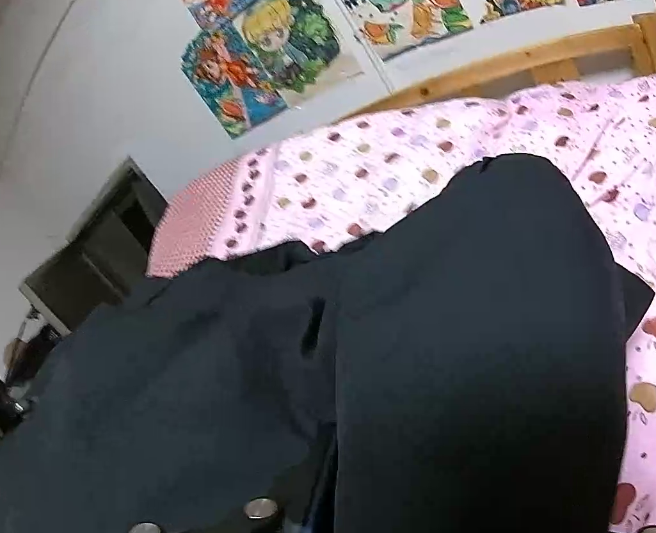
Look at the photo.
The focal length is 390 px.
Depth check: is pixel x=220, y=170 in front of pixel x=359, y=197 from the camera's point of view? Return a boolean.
False
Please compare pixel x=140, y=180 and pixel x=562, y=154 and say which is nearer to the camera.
Pixel x=562, y=154.
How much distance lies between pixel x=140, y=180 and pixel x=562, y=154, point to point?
1563 millimeters.
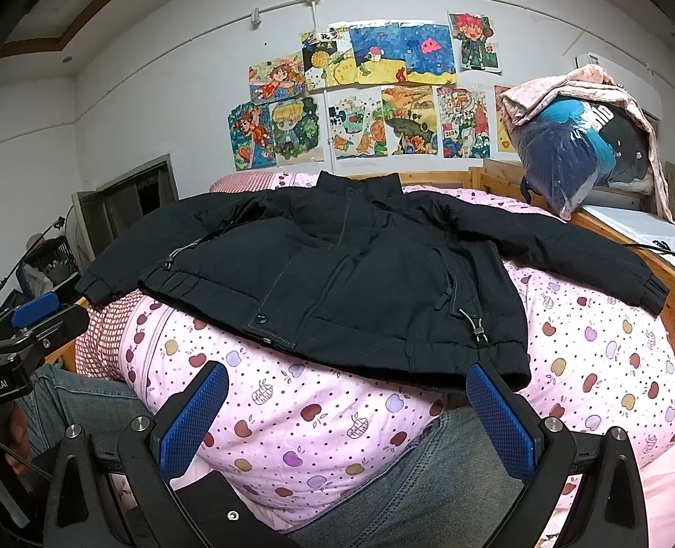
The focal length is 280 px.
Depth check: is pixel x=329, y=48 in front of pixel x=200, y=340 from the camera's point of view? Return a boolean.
False
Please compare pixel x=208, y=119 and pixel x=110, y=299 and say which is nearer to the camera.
Pixel x=110, y=299.
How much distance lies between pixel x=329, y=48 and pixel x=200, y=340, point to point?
1411 millimeters.
